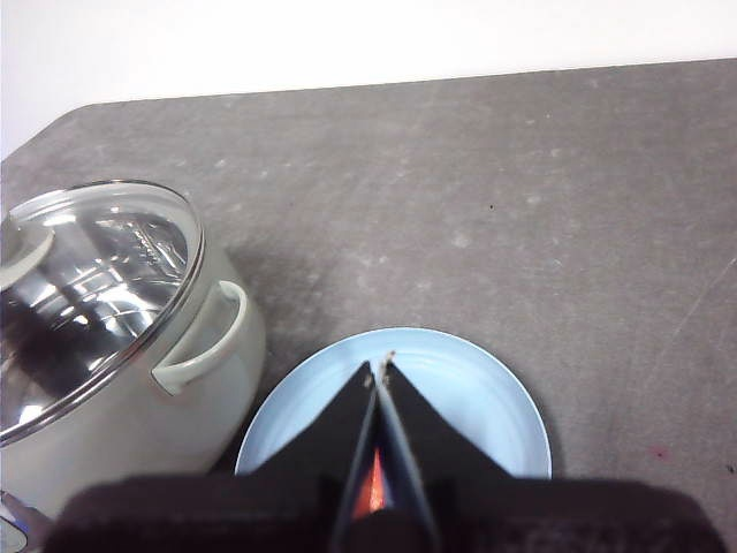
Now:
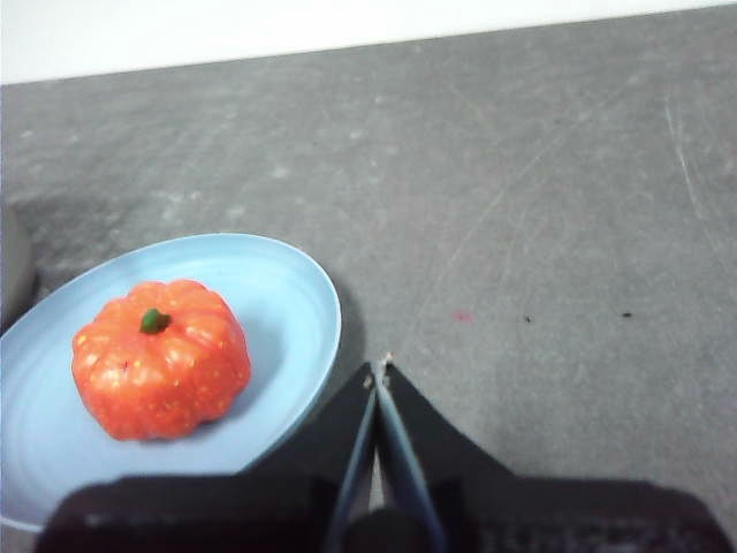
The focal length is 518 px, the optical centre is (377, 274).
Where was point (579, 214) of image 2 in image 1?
out of view
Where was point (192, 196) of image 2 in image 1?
[381, 260]
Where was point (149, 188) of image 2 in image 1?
[340, 245]
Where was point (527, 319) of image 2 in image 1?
[731, 469]
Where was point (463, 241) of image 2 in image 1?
[659, 358]
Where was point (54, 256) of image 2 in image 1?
[270, 316]
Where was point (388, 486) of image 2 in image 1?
on the gripper
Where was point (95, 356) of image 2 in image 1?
hidden
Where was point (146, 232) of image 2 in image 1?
[345, 298]
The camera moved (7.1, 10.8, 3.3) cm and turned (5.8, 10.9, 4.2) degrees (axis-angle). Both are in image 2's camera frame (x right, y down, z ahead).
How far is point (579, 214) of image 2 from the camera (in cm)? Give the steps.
Same point in image 1: out of view, so can't triangulate
Estimated depth ≈ 36.1 cm
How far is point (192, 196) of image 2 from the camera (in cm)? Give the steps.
Same point in image 1: (381, 260)
Lens distortion: small
With the camera's turn undone = (381, 260) rotated by (-5.8, -10.9, -4.2) degrees = (282, 316)
Parallax in y = 316 − 196 = 120 px
Pixels from centre = 316 − 274 = 42 px
Depth = (focal length × move down − pixels from centre × move ahead) / parallax = (518 × 10.8 − 42 × 3.3) / 120 = (5594.4 − 138.6) / 120 = 5455.8 / 120 = 45.5 cm
